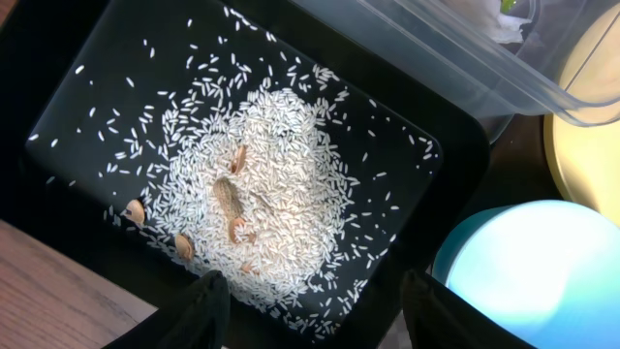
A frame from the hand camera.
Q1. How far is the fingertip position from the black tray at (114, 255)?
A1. Distance is 156 mm.

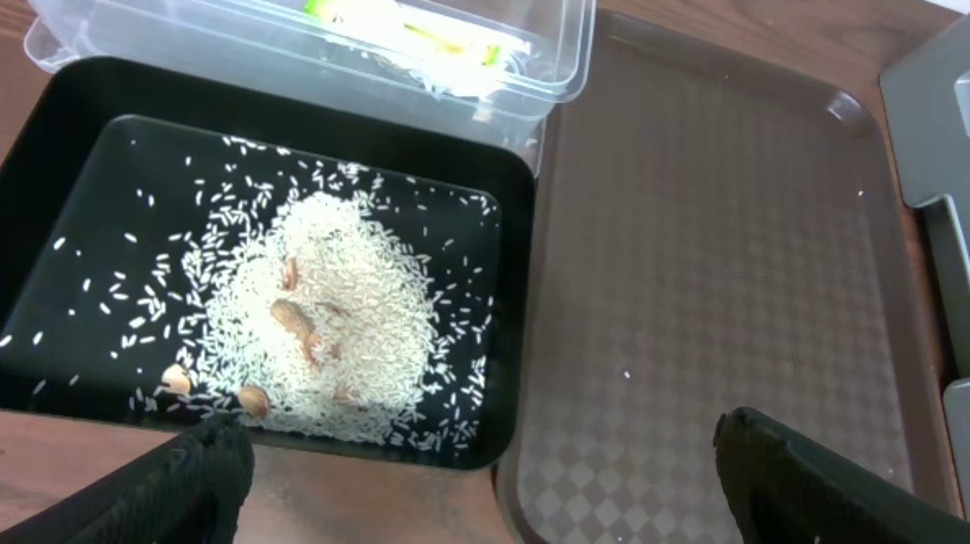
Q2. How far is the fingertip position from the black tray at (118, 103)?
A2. Distance is 327 mm.

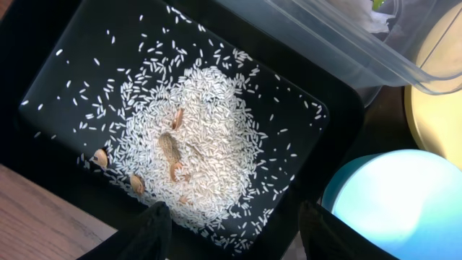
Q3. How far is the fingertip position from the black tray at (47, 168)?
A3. Distance is 179 mm.

